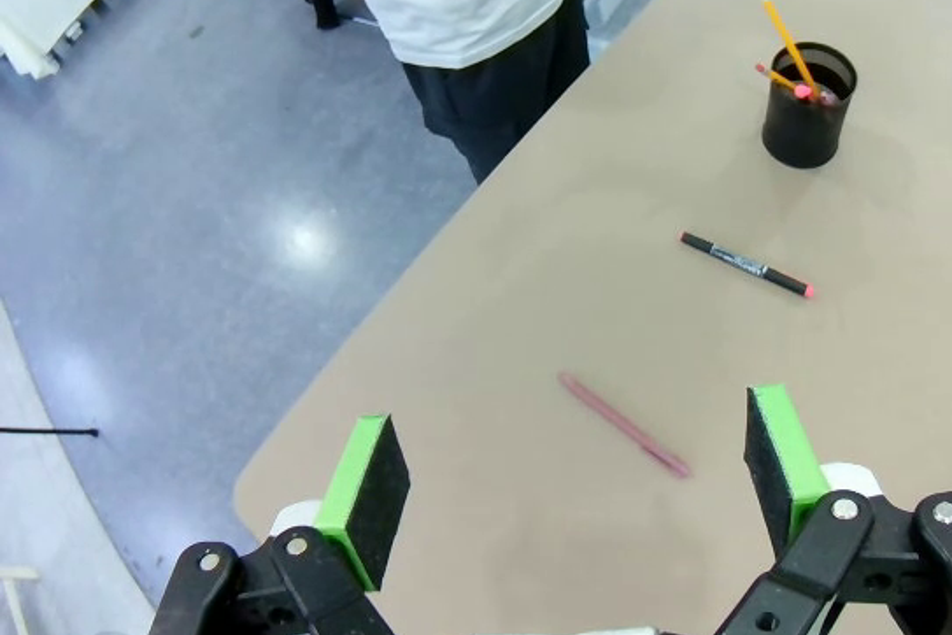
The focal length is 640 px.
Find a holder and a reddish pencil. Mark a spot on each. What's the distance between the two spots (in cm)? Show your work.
Holder: pixel (805, 121), depth ≈ 55.4 cm
Reddish pencil: pixel (623, 421), depth ≈ 52.9 cm
Offset in the image plane ≈ 31.6 cm
Depth offset = 55.4 - 52.9 = 2.5 cm
Straight-line distance = sqrt(offset in the image plane^2 + depth offset^2) = sqrt(31.6^2 + 2.5^2) = 31.7 cm
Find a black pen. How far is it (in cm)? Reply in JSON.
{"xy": [747, 263], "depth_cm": 57.1}
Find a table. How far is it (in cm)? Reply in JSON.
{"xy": [947, 330], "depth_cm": 51.0}
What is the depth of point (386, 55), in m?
2.16
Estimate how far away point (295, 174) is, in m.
1.98
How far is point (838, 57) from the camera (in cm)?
55.6
